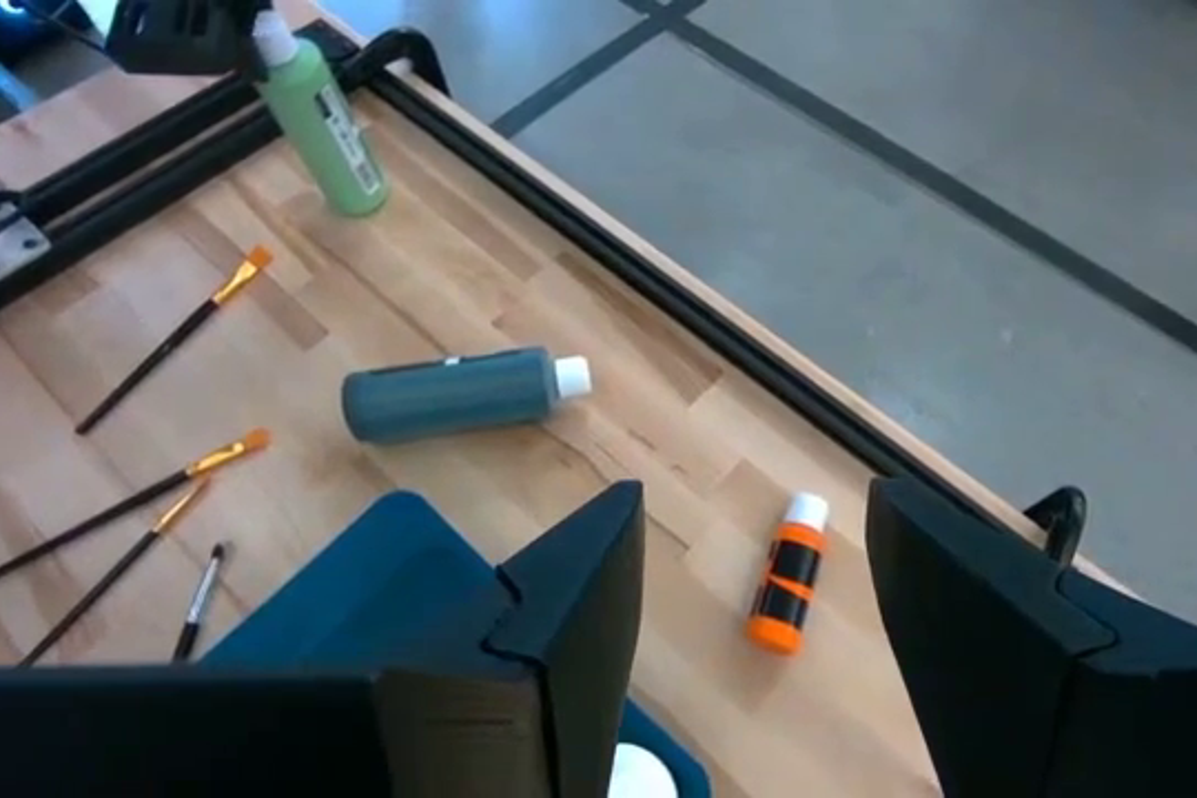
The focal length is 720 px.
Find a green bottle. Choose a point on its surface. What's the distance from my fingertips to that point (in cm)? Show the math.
Where the fingertips would meet: at (773, 515), depth: about 10.9 cm
Green bottle: at (326, 129), depth: about 52.9 cm
Ahead = object depth - fingertip depth = 52.9 - 10.9 = 42.0 cm
Right of the fingertips: about -28.9 cm
Down from the fingertips: about -21.2 cm
Total distance = sqrt(ahead^2 + right^2 + down^2) = sqrt(42.0^2 + (-28.9)^2 + (-21.2)^2) = 55.2 cm
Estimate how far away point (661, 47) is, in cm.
198.2
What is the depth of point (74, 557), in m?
0.466
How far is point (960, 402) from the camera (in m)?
1.516
